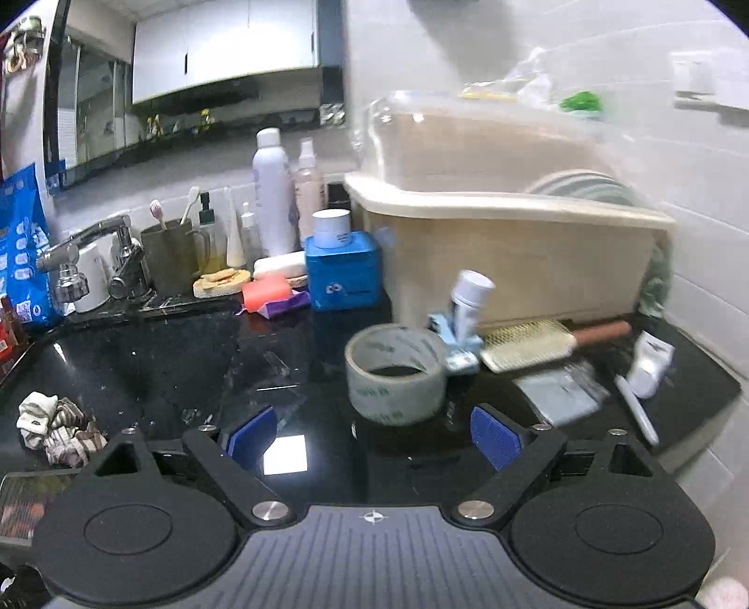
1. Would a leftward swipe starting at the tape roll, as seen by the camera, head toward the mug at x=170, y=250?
yes
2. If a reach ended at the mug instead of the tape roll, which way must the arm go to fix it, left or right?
right
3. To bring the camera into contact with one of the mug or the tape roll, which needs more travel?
the mug
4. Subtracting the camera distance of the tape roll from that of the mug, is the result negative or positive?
positive
